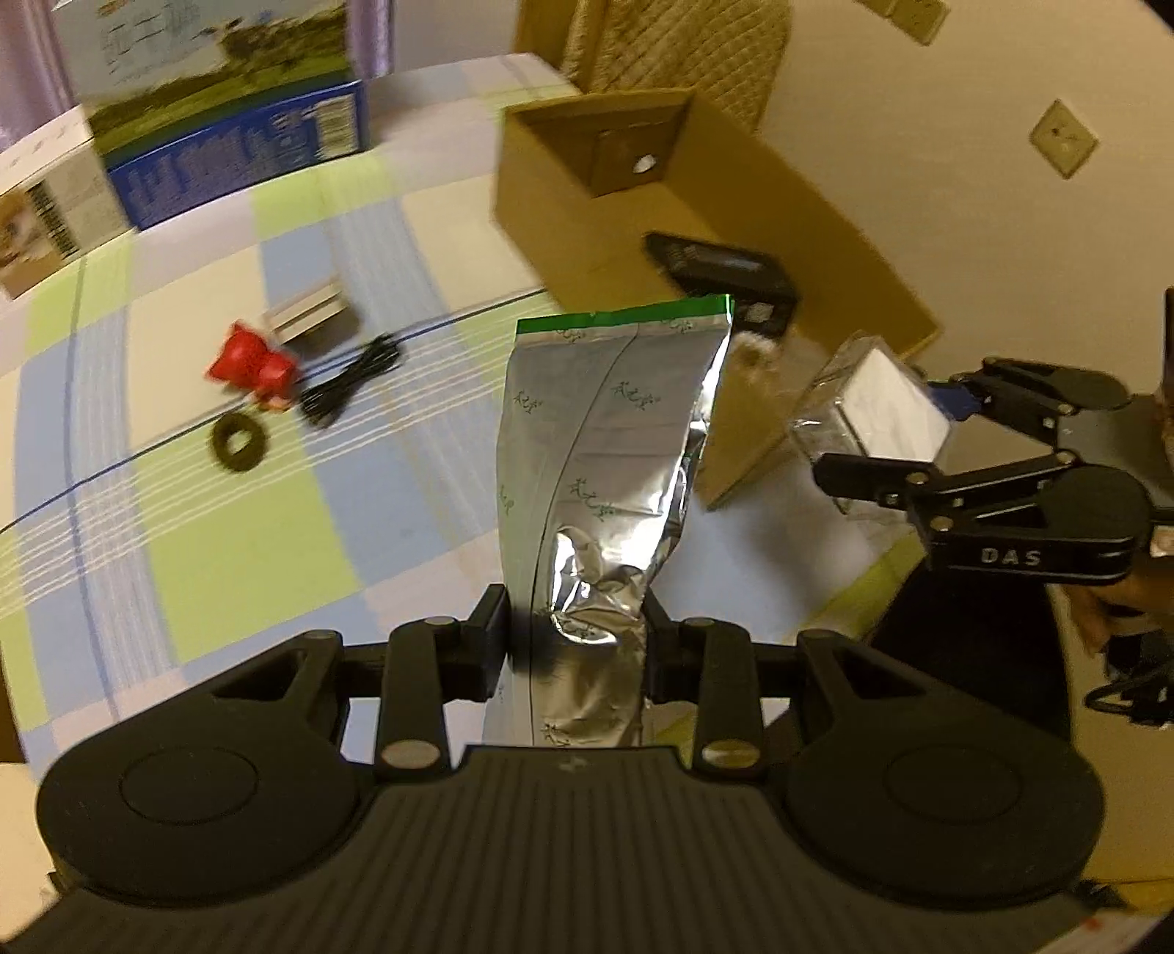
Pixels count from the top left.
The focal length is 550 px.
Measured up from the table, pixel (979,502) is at 224 mm.
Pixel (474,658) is 235 mm above the table.
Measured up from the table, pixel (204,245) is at 0 mm.
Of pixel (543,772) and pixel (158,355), pixel (543,772) is higher.
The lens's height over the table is 344 mm.
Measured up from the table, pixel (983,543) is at 228 mm.
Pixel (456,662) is 237 mm above the table.
